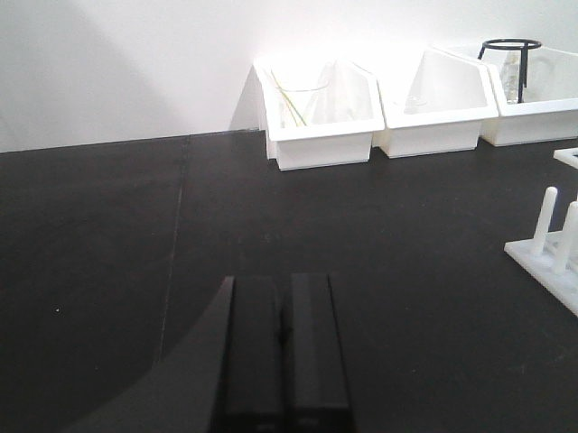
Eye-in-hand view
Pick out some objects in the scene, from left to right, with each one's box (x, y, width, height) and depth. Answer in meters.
white plastic bin: [254, 56, 130, 114], 0.767 m
white plastic bin: [359, 47, 139, 111], 0.750 m
white plastic bin: [444, 42, 134, 104], 0.615 m
black ring stand: [478, 39, 64, 65], 0.655 m
clear plastic bottle: [500, 51, 20, 53], 0.685 m
white peg rack: [505, 148, 73, 168], 0.396 m

